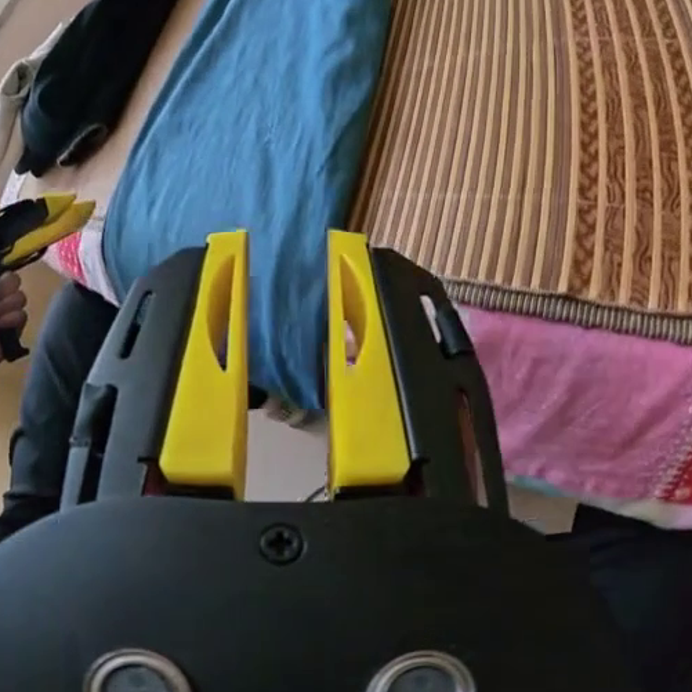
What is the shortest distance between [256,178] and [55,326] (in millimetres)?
413

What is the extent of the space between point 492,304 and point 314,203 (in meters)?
0.122

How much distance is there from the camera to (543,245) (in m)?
0.170

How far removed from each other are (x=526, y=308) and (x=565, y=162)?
0.077 m

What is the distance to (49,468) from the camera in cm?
39.7

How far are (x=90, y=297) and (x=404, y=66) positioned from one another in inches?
19.49

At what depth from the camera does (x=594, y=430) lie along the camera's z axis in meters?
0.167

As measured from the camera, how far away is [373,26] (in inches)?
8.53

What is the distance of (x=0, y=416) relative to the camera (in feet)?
4.234

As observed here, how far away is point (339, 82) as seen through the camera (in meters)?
0.221

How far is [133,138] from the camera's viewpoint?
40.4cm

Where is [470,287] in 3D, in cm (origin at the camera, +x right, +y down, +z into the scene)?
(6.2, -2.6, 18.8)

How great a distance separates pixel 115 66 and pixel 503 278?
0.627 meters

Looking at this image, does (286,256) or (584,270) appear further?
(286,256)

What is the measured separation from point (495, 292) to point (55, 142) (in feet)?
2.200

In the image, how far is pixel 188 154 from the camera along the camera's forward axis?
0.991 feet

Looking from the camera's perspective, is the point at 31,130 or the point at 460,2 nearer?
the point at 460,2

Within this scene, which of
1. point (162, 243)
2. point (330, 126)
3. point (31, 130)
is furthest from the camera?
point (31, 130)

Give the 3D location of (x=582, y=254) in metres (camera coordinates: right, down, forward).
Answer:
(0.110, -0.035, 0.161)

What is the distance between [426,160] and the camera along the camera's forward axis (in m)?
0.209

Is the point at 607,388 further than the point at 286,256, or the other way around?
the point at 286,256

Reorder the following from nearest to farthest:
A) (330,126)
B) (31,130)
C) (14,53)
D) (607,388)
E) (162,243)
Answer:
(607,388) < (330,126) < (162,243) < (31,130) < (14,53)

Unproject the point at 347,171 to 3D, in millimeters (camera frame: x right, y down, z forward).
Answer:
(3, -106, 223)
